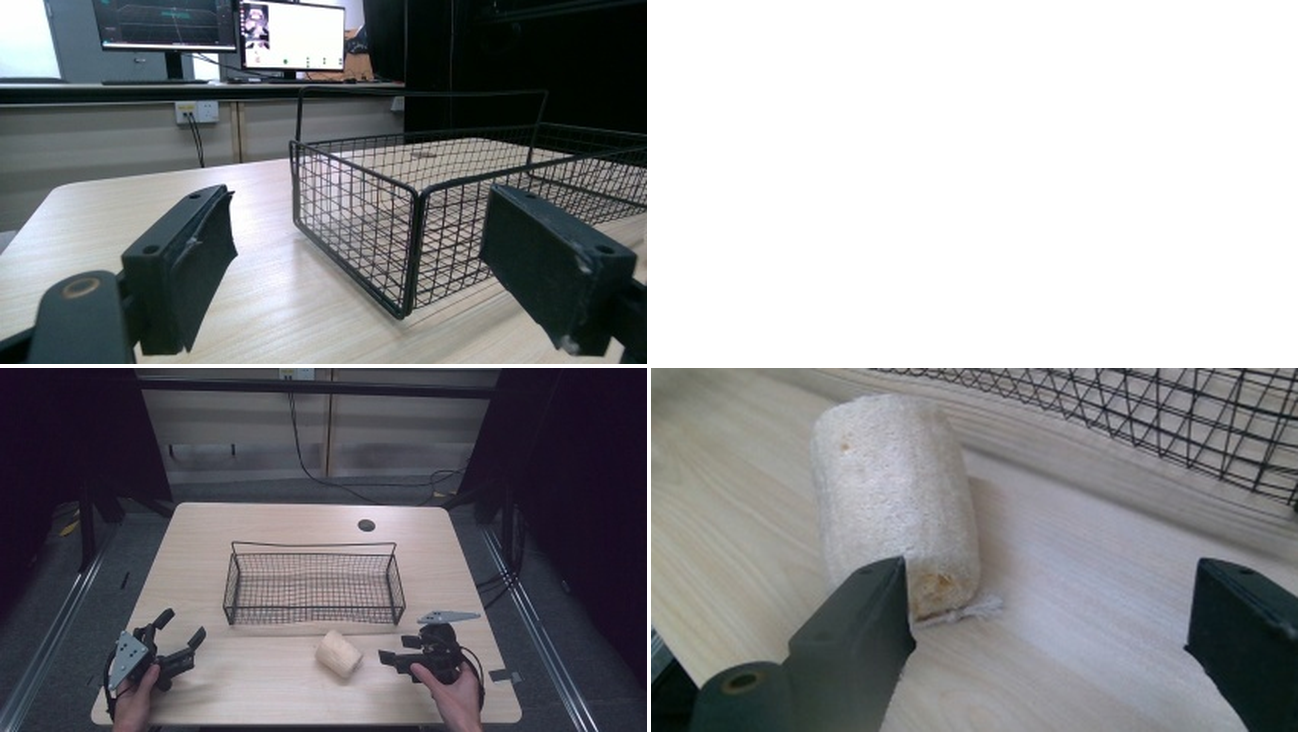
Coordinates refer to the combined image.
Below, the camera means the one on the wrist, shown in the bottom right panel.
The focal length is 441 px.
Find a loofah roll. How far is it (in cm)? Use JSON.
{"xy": [890, 506], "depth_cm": 15.4}
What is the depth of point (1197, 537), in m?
0.173
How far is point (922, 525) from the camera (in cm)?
15.1
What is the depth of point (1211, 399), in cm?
19.6
